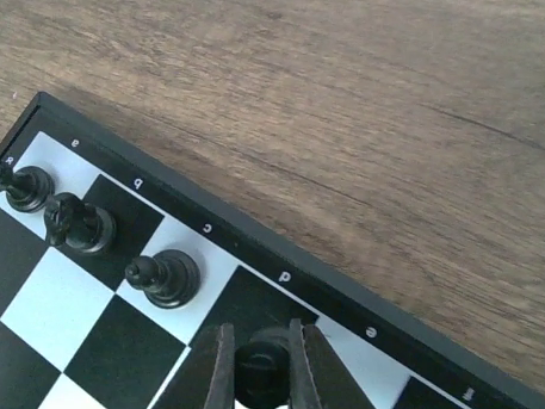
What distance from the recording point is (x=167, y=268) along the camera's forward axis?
0.141 metres

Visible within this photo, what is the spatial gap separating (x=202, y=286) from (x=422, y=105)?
0.353ft

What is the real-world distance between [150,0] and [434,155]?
5.55 inches

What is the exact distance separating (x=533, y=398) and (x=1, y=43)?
253 millimetres

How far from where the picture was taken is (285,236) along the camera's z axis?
0.175m

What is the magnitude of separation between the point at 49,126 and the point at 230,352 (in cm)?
13.7

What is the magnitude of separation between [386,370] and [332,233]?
0.051 meters

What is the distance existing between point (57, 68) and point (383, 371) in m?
0.182

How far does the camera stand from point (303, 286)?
154mm

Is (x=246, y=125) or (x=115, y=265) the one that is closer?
(x=115, y=265)

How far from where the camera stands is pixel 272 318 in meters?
0.153

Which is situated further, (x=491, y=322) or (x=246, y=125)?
(x=246, y=125)

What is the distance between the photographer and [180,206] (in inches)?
6.47

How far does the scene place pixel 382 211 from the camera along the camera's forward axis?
17.3 centimetres

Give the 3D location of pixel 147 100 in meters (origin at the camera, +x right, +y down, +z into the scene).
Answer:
(-0.053, -0.044, 0.194)

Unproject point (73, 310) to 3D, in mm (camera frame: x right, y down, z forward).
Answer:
(-70, 37, 161)

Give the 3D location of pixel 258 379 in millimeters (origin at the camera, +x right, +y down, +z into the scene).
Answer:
(-3, 31, 85)

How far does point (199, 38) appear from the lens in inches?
7.79

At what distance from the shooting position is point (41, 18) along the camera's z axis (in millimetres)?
210

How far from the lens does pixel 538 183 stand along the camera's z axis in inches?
6.66
